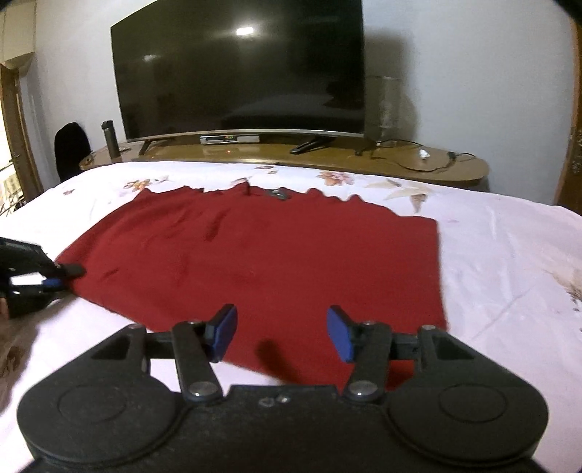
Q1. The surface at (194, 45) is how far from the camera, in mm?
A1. 833 millimetres

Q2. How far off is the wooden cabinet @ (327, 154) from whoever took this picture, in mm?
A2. 878 millimetres

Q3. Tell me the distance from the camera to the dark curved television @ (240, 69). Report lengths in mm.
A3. 853 millimetres

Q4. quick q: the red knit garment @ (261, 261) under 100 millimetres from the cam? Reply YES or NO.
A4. NO

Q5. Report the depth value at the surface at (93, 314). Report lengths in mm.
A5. 238 millimetres

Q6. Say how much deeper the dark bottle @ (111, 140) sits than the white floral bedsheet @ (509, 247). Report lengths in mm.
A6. 854 millimetres

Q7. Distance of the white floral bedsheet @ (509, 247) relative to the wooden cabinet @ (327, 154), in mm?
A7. 702 millimetres

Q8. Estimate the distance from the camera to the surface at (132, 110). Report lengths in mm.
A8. 1120 millimetres

